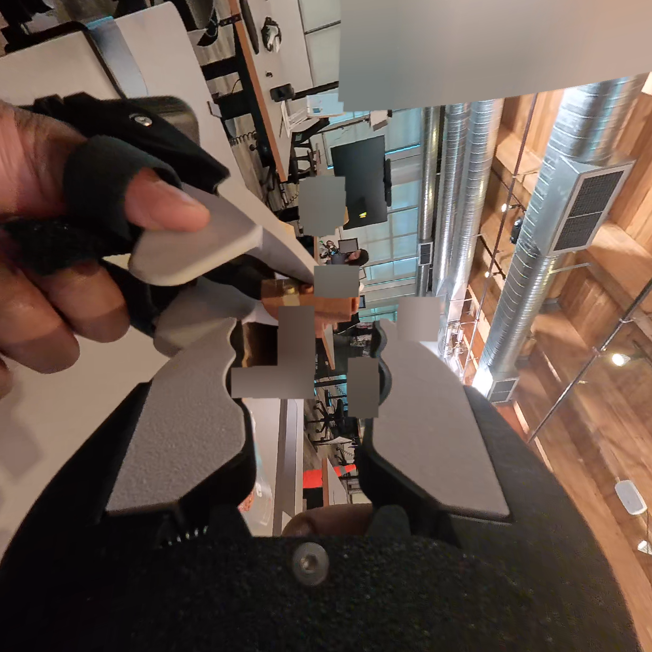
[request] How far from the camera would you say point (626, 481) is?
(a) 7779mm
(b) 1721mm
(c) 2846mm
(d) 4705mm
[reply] c
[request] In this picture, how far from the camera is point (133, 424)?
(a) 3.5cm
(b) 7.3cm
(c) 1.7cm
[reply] b
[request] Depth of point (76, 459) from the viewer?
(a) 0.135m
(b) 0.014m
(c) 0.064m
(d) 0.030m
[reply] c
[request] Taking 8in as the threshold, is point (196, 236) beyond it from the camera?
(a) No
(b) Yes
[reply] a
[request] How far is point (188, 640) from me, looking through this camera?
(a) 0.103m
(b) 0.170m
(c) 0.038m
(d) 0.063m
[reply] c
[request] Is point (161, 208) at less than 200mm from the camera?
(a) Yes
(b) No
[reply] a
